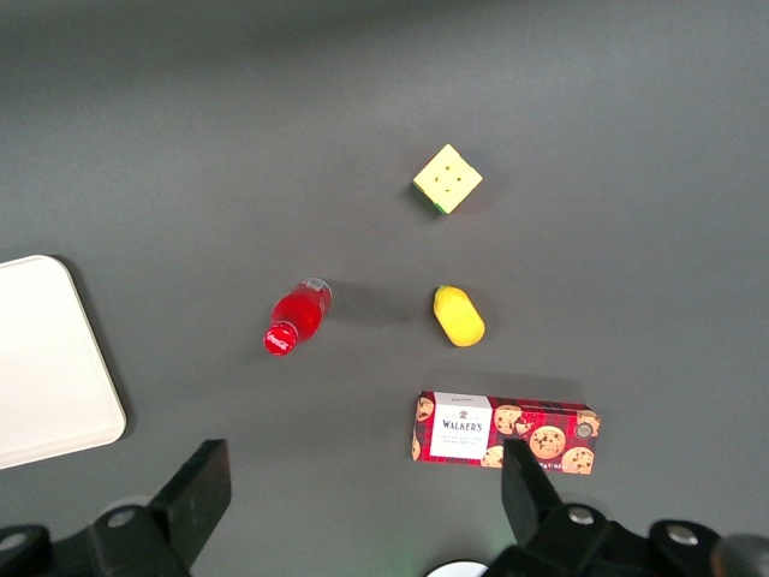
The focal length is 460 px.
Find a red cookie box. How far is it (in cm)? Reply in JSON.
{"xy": [463, 429], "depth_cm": 60.5}
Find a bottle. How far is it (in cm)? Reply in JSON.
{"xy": [297, 313], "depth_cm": 47.5}
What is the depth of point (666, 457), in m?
0.665
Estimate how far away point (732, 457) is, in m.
0.667
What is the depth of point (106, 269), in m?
0.594
